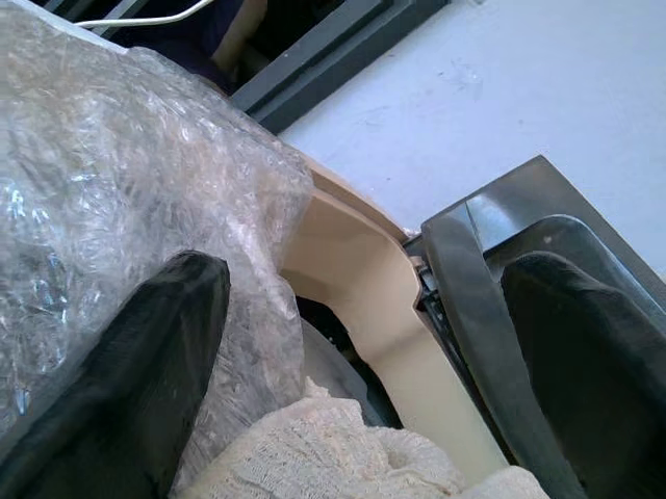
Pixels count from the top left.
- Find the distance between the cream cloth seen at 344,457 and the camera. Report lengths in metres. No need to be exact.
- Depth: 0.10 metres.
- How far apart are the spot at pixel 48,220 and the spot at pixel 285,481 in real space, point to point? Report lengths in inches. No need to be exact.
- Best guess: 3 inches.
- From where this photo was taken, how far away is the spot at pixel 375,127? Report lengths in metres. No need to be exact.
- That's 0.63 metres.
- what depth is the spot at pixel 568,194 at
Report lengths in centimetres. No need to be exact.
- I'd say 37 centimetres.
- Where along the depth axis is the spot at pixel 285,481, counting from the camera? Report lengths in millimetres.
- It's about 88 millimetres away.
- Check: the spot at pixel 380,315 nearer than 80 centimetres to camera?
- yes
